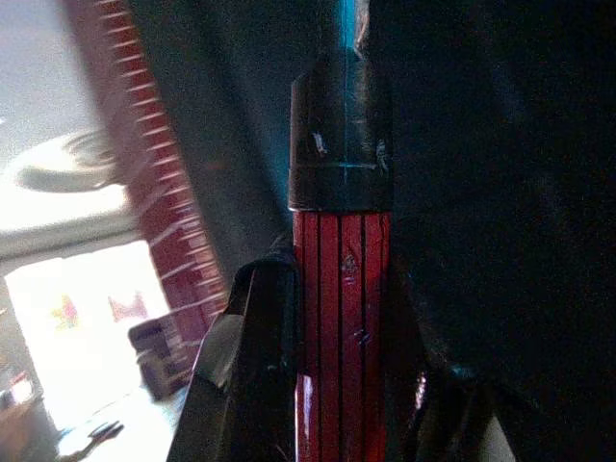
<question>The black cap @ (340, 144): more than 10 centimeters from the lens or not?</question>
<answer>no</answer>
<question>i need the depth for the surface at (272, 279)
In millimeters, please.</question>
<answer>The camera is 70 millimeters from the surface at (272, 279).</answer>
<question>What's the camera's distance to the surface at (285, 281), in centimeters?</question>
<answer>Depth: 7.1 centimeters.</answer>
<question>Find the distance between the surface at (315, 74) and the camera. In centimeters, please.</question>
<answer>7.9 centimeters from the camera.</answer>
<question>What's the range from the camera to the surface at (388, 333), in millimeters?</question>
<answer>It's about 80 millimeters away.</answer>
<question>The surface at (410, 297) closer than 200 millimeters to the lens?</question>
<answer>yes</answer>
